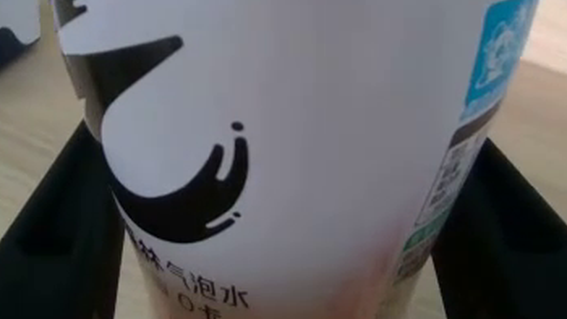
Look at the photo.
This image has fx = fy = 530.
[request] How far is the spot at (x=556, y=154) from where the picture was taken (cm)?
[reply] 48.7 cm
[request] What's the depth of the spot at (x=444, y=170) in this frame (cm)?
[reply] 7.9 cm
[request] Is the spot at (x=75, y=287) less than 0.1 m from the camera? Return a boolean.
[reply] True
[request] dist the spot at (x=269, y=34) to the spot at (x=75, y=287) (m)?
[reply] 0.046 m
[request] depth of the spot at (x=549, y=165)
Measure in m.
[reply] 0.471 m
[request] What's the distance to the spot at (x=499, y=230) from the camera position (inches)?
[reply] 3.5 in
